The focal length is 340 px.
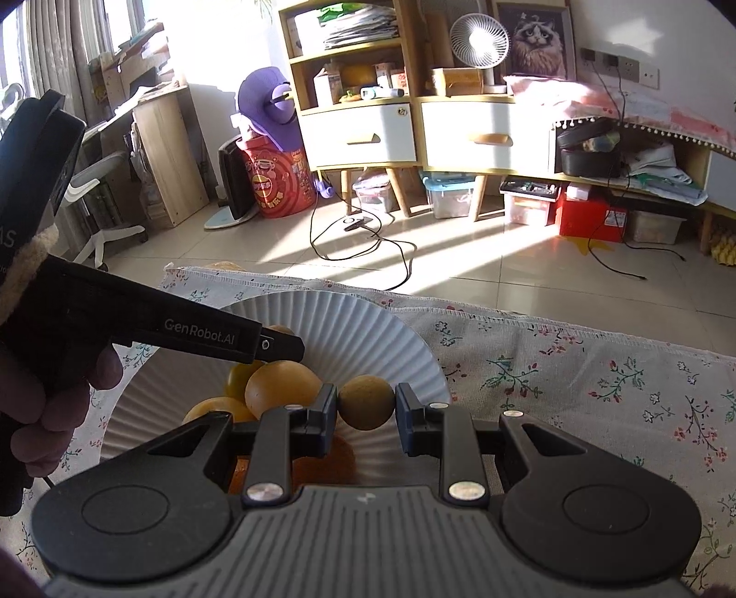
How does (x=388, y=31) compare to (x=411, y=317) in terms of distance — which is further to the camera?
(x=388, y=31)

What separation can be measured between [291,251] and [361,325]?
903 millimetres

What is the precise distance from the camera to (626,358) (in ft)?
0.628

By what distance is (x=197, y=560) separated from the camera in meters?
0.036

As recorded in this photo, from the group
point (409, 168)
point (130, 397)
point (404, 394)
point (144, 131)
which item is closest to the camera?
point (404, 394)

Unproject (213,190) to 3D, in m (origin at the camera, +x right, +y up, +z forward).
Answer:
(-0.836, 0.677, 1.682)

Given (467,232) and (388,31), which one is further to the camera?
(467,232)

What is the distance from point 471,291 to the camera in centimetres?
77.9

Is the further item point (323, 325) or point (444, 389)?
point (323, 325)

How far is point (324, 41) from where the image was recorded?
2.504 feet

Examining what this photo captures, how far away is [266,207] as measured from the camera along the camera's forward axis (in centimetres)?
128.4

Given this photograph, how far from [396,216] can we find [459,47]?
24.15 inches

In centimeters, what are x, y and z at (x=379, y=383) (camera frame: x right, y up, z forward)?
(0.6, -2.8, 13.5)

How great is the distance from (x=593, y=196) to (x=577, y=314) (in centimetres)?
42.4

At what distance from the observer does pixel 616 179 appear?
2.333 ft

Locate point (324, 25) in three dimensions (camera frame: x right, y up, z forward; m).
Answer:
(-0.115, 0.833, 0.729)

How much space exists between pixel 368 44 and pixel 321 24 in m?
0.167

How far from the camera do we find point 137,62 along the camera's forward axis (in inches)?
50.47

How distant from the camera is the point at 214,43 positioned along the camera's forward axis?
110.3cm

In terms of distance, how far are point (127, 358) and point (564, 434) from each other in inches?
13.57

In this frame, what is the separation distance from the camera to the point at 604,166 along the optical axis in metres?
0.703

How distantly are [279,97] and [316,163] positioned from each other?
0.277m

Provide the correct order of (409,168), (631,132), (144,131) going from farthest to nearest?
(144,131), (409,168), (631,132)
